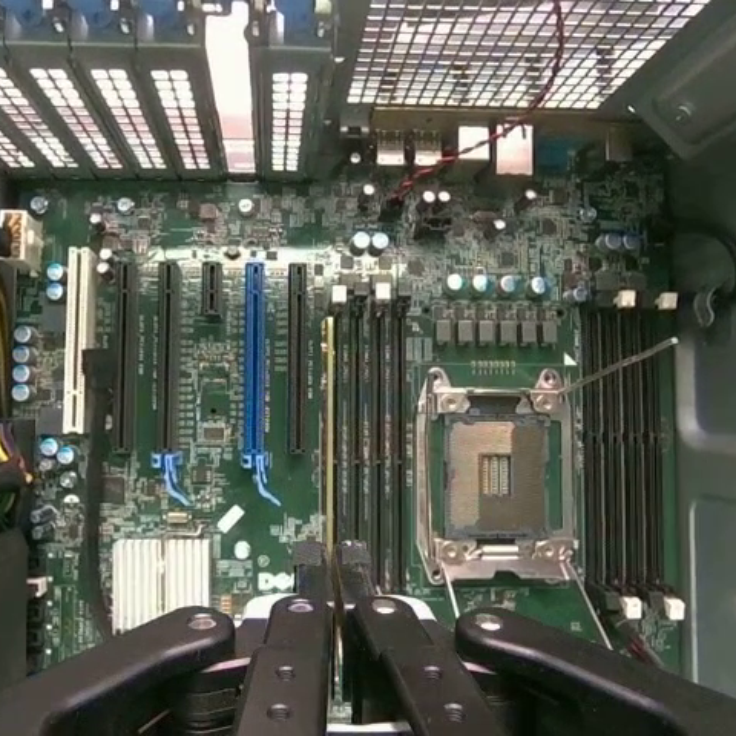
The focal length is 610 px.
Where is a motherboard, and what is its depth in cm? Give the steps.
Pixel: (348, 359)
Edges: (37, 433), (671, 415)
Span in pixels = sqrt((671 - 37)^2 + (433 - 415)^2) = 634 px
Real span: about 30.5 cm
Distance from the camera = focal length * real span / span in pixels = 610 * 30.5 / 634 = 29.3 cm
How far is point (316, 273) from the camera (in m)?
0.293
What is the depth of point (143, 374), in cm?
28.8
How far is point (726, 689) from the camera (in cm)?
26.5
